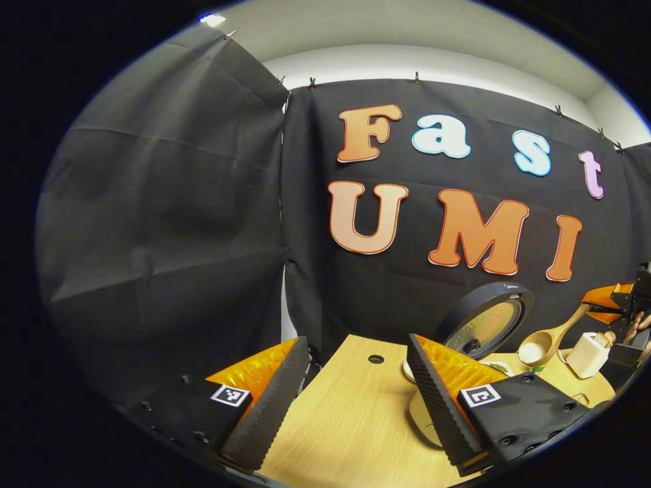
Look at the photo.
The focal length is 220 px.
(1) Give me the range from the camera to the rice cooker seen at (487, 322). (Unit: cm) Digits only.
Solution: 32.3
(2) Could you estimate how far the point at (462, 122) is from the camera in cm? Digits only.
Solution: 63.8
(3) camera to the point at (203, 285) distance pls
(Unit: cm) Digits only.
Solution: 61.0
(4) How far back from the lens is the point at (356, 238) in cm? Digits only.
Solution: 88.9
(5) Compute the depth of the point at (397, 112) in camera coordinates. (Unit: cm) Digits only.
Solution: 75.4
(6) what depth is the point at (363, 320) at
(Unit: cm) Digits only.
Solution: 93.0
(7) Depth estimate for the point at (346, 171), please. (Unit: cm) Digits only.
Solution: 87.8
